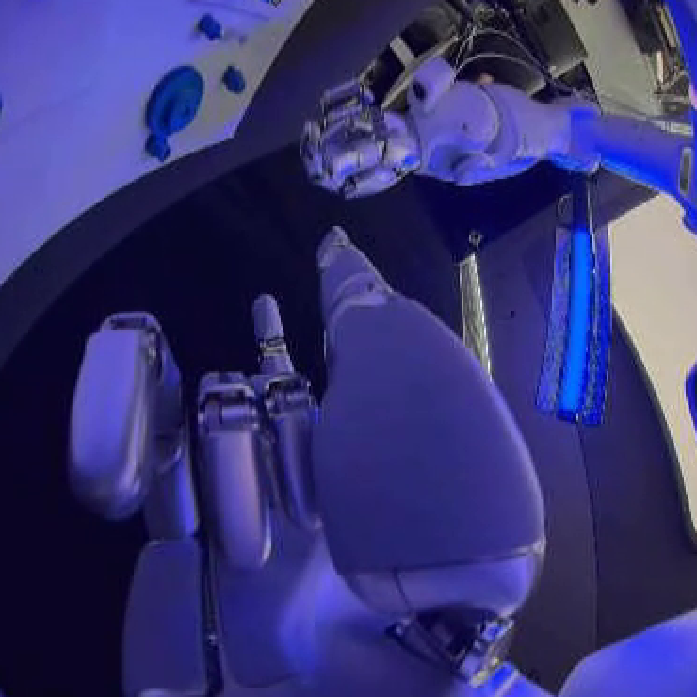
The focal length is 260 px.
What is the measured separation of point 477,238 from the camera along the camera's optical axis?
2496 millimetres

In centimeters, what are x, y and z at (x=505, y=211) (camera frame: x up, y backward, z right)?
(117.3, -230.7, 170.5)

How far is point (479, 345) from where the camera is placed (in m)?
2.08

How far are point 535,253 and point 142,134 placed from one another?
277.3 cm

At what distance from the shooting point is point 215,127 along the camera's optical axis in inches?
10.21

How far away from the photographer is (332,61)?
0.36 meters

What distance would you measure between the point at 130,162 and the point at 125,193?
0.203ft

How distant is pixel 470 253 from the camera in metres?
2.51

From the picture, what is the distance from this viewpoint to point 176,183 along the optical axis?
11.61 inches

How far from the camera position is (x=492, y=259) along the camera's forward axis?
239.5 centimetres

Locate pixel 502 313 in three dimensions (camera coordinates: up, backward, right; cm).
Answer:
(25.1, -206.2, 138.9)

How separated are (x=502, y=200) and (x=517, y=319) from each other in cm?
112.4

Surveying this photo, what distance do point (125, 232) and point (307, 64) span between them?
0.35m

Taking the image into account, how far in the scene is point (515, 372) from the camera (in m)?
1.76

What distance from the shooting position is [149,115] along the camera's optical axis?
5.58 inches

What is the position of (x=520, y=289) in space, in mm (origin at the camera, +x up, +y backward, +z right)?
(432, -2009, 1580)
